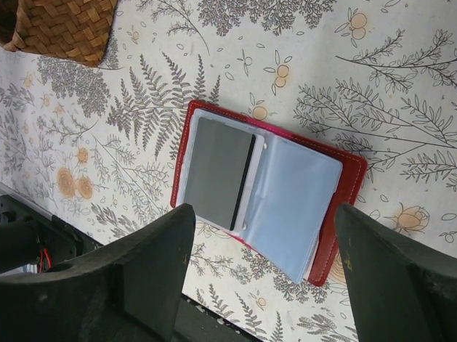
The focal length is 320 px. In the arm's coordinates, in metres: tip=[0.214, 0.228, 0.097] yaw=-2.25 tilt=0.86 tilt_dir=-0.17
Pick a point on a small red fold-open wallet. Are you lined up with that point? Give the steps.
Small red fold-open wallet: pixel (266, 181)
Spot straight below the gripper: (318, 184)
Error right in the image ≈ -0.047 m
Error up in the image ≈ -0.003 m
Image right, in the arm's axes = (cos(yaw), sin(yaw)) = (cos(-2.25), sin(-2.25)) = (-0.628, -0.778)
Image up, in the arm's axes = (-sin(yaw), cos(yaw)) = (0.778, -0.628)
Move = error right × image right + error up × image up = -0.047 × (-0.628, -0.778) + (-0.003) × (0.778, -0.628) = (0.027, 0.038) m
New position = tip + move = (0.214, 0.228) + (0.027, 0.038) = (0.241, 0.266) m
Length of the move = √(0.027² + 0.038²) = 0.047 m
Lined up (within 0.02 m)? 0.047 ≥ 0.02, so no
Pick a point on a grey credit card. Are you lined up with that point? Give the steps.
Grey credit card: pixel (223, 145)
Spot straight below the gripper: (318, 184)
Error right in the image ≈ -0.084 m
Error up in the image ≈ 0.024 m
Image right, in the arm's axes = (cos(yaw), sin(yaw)) = (cos(-2.25), sin(-2.25)) = (-0.628, -0.778)
Image up, in the arm's axes = (-sin(yaw), cos(yaw)) = (0.778, -0.628)
Move = error right × image right + error up × image up = -0.084 × (-0.628, -0.778) + 0.024 × (0.778, -0.628) = (0.071, 0.050) m
New position = tip + move = (0.214, 0.228) + (0.071, 0.050) = (0.285, 0.278) m
Length of the move = √(0.071² + 0.050²) = 0.087 m
Lined up (within 0.02 m)? 0.087 ≥ 0.02, so no
